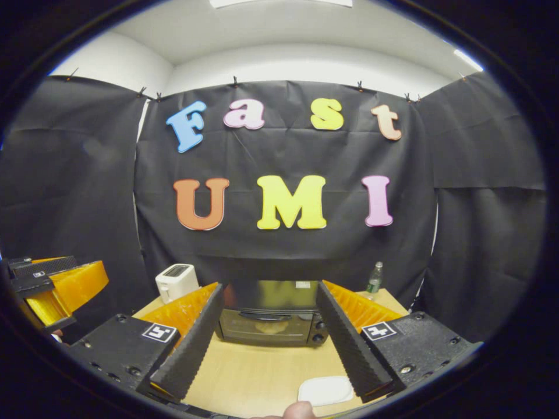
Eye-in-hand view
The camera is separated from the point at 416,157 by eighty-nine centimetres.
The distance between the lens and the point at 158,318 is seven centimetres.
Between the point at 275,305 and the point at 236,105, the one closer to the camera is the point at 275,305.
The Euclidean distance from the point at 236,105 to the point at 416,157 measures one hundred fifteen centimetres.
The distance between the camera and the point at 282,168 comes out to ninety-three centimetres.
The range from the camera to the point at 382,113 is ninety-two centimetres.
